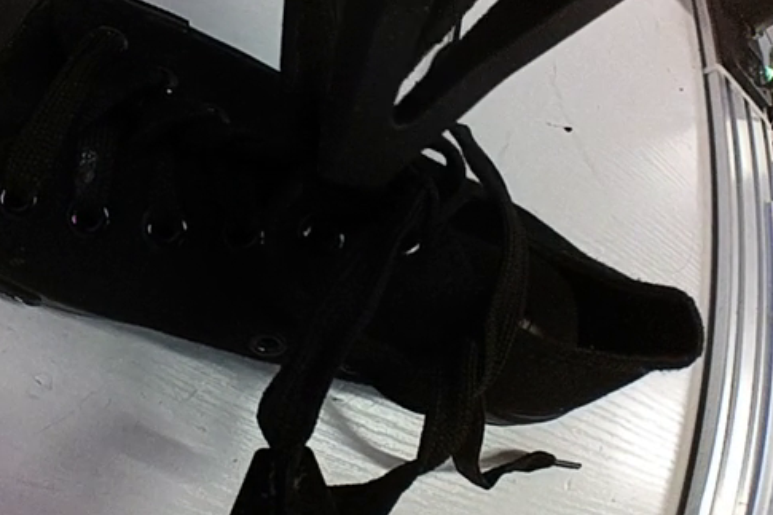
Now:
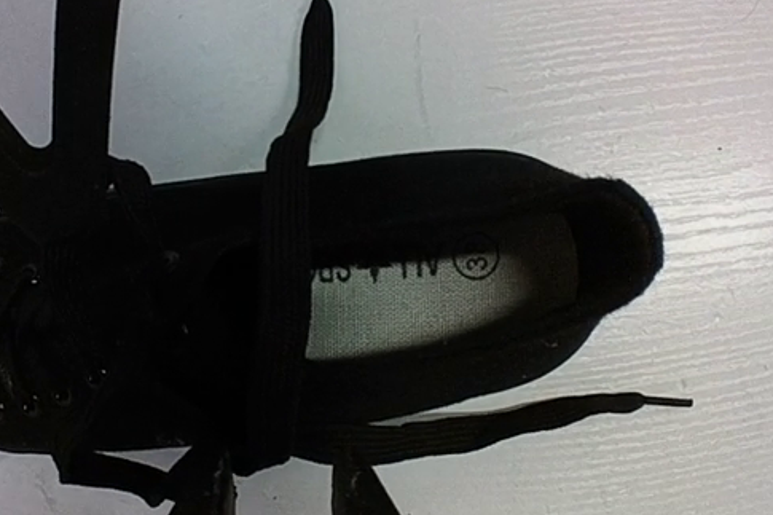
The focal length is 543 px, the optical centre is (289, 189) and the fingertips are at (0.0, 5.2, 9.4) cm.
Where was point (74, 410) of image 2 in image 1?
[153, 256]
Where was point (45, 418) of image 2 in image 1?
[95, 247]
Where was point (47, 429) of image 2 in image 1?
[70, 262]
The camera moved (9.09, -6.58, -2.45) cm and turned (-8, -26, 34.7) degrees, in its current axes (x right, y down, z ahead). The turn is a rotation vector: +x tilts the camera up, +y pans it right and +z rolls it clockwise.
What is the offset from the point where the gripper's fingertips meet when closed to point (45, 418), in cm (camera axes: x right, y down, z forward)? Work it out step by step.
Same point in image 1: (95, 247)
Lens distortion: too large to triangulate
Depth ≈ 14.0 cm
Right of the camera ≈ -7.2 cm
Down from the camera ≈ 6.8 cm
From the fingertips = (right, down, depth) - fingertips = (-7.2, 6.8, 14.0) - (0.0, 5.2, 9.4) = (-7.2, 1.6, 4.6) cm
Between the fingers? no
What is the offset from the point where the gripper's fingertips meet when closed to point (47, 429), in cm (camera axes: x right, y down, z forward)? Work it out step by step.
Same point in image 1: (70, 262)
Lens distortion: too large to triangulate
Depth ≈ 14.1 cm
Right of the camera ≈ -7.3 cm
Down from the camera ≈ 7.2 cm
From the fingertips = (right, down, depth) - fingertips = (-7.3, 7.2, 14.1) - (0.0, 5.2, 9.4) = (-7.3, 2.0, 4.7) cm
Between the fingers? no
